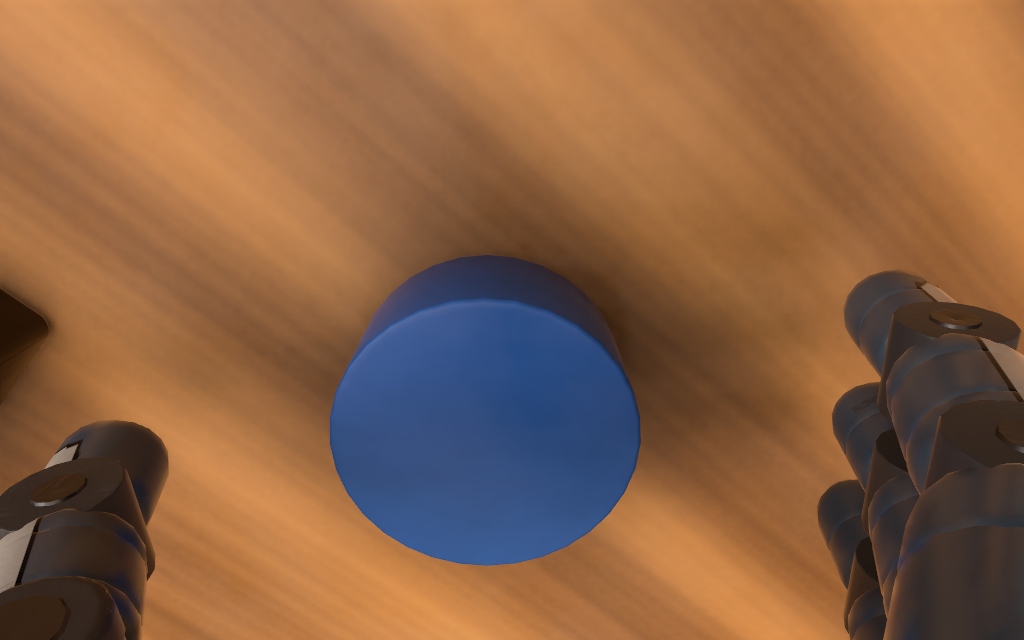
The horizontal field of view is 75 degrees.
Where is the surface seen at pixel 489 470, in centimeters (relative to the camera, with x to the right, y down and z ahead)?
(-0.5, 3.2, 14.2)

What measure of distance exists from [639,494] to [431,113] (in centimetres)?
11.3

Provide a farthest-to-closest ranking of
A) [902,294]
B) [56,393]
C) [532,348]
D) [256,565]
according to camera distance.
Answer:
[256,565], [56,393], [532,348], [902,294]

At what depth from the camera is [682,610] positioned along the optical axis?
0.649 feet

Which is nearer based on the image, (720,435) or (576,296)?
(576,296)

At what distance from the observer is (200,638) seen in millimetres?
200

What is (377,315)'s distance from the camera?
0.15 meters

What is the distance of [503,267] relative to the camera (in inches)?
5.78

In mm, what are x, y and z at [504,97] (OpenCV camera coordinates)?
(-2, -48, 142)

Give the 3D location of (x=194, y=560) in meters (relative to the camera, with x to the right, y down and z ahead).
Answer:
(-0.091, 0.069, 0.189)

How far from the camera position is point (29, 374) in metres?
0.17

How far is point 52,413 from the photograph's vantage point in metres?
0.17

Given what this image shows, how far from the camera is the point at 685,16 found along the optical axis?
13.6 cm

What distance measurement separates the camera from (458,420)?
0.14 m

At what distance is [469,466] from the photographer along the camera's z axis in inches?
5.59

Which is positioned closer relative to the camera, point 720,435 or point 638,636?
point 720,435

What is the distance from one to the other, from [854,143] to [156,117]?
0.500 ft

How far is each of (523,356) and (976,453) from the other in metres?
0.08

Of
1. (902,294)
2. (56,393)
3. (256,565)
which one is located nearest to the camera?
(902,294)

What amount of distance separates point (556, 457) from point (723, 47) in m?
0.09

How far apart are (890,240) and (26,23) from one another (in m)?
0.19

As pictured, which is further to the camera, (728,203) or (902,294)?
(728,203)
